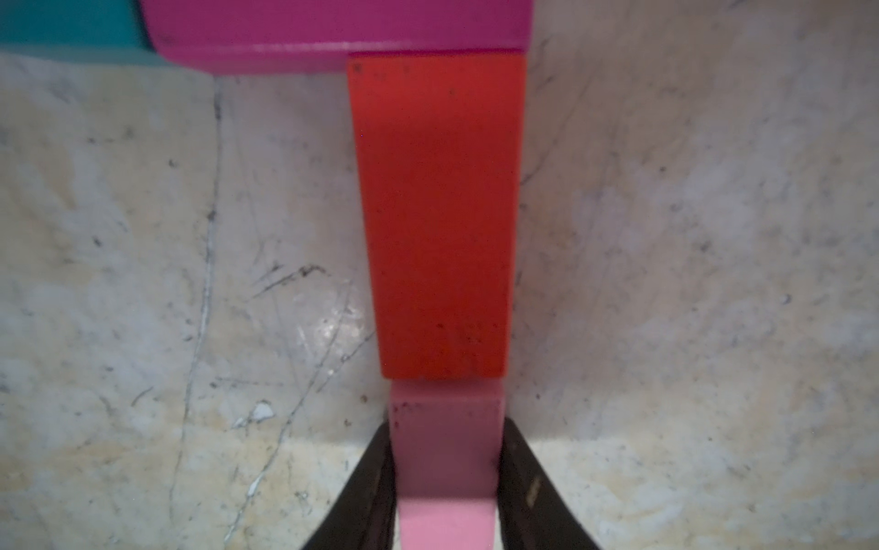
Query: Which gripper-frame move puts the fingers right at the pink block at (x=447, y=417)?
Result: right by 1mm, then up by 22mm, then back by 8mm
